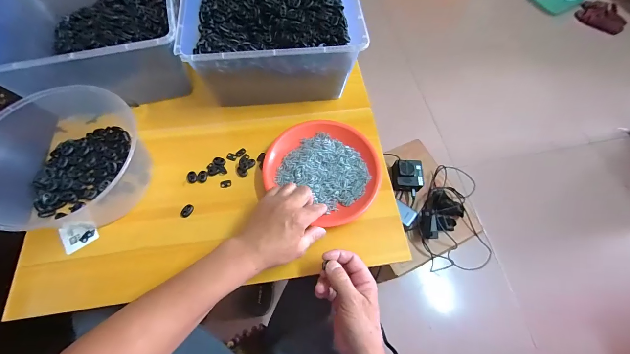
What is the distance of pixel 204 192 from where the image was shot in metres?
0.477

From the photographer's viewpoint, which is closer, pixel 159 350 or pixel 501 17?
pixel 159 350

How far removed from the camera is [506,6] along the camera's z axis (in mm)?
1665

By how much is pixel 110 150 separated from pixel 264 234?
0.346 meters

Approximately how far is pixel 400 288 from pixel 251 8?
42.47 inches

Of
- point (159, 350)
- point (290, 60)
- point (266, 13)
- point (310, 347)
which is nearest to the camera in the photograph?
point (159, 350)

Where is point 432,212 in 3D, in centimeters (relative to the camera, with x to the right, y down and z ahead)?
(29.7, 9.0, 71.1)

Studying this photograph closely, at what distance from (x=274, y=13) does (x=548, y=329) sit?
1494 millimetres

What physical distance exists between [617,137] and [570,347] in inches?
34.66

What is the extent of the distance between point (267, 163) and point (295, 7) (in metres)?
0.325

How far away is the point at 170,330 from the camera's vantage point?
31.1 centimetres

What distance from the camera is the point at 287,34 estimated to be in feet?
1.763

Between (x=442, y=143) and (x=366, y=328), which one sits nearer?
(x=366, y=328)

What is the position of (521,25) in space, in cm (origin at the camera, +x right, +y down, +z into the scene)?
(122.3, -90.1, 166.2)

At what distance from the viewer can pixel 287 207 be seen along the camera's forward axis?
37.8 cm

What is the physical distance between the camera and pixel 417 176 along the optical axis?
758 mm

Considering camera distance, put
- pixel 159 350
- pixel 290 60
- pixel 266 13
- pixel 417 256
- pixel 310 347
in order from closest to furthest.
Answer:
pixel 159 350 < pixel 310 347 < pixel 290 60 < pixel 266 13 < pixel 417 256

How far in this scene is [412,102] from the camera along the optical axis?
4.021 feet

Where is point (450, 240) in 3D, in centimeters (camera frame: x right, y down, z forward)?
(34.1, 15.9, 70.4)

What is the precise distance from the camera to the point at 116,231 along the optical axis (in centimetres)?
44.8

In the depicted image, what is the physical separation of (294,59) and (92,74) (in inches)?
14.57

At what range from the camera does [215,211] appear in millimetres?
469

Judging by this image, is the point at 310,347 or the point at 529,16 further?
the point at 529,16
